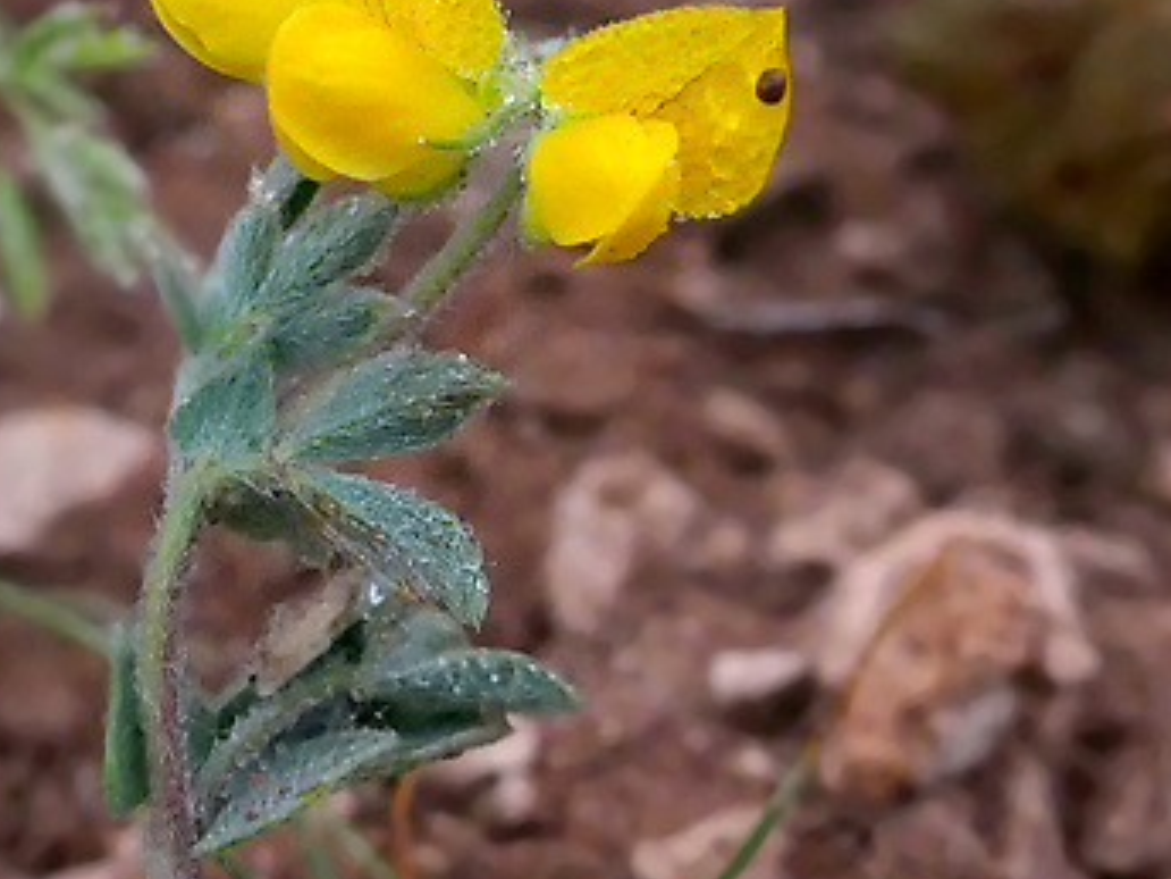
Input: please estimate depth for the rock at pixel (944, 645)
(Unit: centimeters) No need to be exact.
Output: approximately 19 cm
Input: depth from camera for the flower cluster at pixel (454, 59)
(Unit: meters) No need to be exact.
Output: approximately 0.14 m
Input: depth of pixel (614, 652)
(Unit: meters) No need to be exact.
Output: approximately 0.21 m
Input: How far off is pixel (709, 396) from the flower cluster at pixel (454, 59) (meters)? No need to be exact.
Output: approximately 0.10 m
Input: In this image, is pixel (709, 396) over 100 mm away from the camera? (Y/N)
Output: Y
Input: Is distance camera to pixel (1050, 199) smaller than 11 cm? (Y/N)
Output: N
